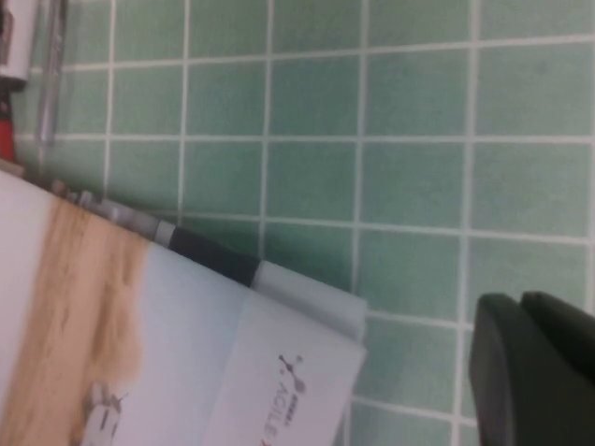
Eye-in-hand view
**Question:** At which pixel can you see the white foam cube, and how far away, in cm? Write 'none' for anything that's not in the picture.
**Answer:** none

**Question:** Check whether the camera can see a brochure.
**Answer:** Yes.

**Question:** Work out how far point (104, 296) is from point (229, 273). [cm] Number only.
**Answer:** 6.9

